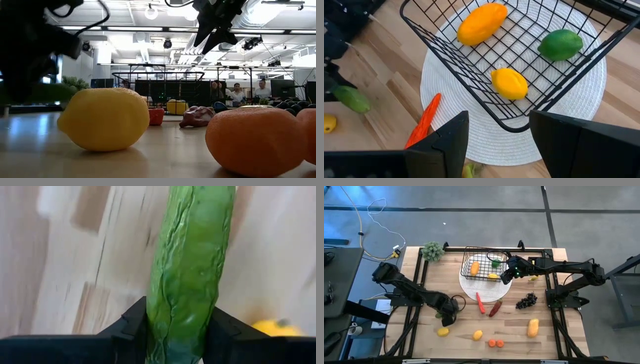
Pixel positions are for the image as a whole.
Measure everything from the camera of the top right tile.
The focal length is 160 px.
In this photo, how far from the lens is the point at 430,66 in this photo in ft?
1.23

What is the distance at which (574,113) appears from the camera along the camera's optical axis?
0.27 m

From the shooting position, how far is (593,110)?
267mm

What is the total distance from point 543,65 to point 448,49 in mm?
212

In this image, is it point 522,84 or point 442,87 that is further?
point 442,87

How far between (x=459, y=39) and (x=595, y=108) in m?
0.28

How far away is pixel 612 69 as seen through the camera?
0.28m

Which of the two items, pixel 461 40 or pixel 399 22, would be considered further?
pixel 399 22

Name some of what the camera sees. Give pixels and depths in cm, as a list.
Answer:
- basket [472,64]: 34.3 cm

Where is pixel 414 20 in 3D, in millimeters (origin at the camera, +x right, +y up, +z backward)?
(-188, 185, -426)

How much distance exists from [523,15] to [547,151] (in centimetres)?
32.9

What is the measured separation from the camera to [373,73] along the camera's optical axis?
16.37 inches

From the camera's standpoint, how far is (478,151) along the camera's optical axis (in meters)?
0.30

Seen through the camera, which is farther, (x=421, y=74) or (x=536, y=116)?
(x=421, y=74)

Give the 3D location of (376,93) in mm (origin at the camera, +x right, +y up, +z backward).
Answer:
(-269, -10, -395)

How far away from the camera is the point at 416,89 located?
0.37 metres

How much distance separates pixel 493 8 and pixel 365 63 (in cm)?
37.6

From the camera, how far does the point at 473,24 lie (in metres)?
0.30
